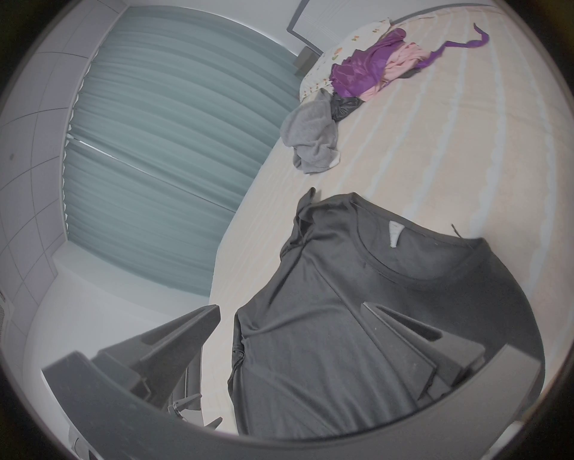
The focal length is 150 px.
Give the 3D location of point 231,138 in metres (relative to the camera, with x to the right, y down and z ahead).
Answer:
(-0.518, -0.862, 1.279)

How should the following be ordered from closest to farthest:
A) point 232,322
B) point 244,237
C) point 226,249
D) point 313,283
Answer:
point 313,283
point 232,322
point 244,237
point 226,249

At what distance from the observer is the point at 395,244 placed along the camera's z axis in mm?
158

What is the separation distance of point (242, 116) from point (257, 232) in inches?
49.37

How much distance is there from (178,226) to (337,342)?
1968mm

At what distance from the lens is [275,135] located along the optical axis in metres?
1.368

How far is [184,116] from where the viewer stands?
1.046m

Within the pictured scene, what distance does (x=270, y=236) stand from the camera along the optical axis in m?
0.466

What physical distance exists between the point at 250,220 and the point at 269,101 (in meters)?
1.233

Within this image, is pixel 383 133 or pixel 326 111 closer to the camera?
pixel 383 133

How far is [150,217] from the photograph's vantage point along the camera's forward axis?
1433 millimetres

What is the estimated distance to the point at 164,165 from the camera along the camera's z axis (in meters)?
1.209

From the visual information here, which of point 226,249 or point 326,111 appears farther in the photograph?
point 226,249

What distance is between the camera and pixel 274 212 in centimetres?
51.4

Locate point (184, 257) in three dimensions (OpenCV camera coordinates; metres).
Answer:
(-1.376, 0.364, 1.829)

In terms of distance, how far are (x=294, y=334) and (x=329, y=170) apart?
13.31 inches

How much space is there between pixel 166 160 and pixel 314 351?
1789 mm

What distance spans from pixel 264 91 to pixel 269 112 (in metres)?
0.211

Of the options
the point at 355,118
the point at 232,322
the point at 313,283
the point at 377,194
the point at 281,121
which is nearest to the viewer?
the point at 377,194

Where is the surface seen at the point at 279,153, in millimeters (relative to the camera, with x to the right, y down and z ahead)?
(-42, -440, 831)

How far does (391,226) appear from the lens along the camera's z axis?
0.558 ft

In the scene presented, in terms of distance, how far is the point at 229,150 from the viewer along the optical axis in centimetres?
133.1

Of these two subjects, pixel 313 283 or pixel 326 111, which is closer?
pixel 313 283
